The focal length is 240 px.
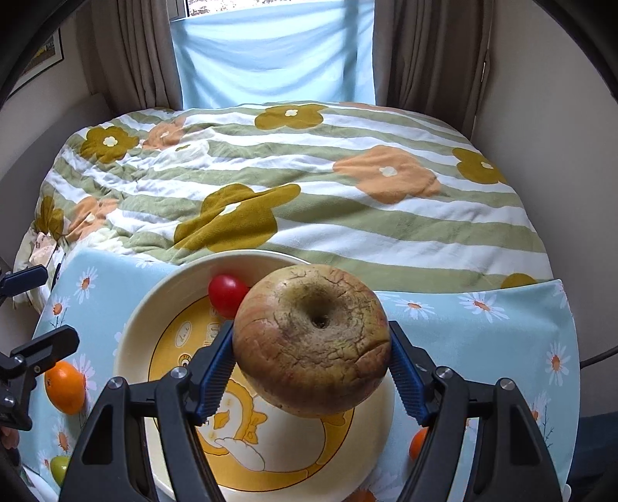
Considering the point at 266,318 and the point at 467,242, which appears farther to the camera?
the point at 467,242

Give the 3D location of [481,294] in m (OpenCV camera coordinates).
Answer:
(0.194, 0.034, 0.216)

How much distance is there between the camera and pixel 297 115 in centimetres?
75.4

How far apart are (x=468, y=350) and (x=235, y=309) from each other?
0.193 metres

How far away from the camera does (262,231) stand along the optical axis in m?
0.462

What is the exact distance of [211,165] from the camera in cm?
64.2

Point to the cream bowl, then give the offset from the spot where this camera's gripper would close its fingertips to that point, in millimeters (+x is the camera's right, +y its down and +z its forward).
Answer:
(135,332), offset (-139, 18, 16)

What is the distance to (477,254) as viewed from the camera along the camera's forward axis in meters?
0.410

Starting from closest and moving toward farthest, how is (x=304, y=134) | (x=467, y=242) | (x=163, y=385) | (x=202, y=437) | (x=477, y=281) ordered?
(x=163, y=385)
(x=202, y=437)
(x=477, y=281)
(x=467, y=242)
(x=304, y=134)

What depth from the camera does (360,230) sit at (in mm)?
468

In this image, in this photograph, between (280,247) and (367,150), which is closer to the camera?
(280,247)

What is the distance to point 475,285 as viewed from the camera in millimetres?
374

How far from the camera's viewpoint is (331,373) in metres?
0.074

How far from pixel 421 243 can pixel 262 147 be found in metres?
0.532

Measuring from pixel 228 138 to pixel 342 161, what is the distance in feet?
1.340

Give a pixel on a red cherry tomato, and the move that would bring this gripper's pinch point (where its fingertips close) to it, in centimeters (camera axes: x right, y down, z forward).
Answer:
[228, 295], offset (-6.0, -1.3, 3.6)

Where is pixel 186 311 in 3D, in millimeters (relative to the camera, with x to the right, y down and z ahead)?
(-104, 39, 178)

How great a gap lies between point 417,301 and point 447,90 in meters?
1.221

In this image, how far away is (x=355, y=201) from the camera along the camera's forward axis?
49.2 centimetres

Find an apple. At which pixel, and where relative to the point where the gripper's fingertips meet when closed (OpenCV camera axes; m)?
[312,340], offset (0.000, -0.010, -0.049)
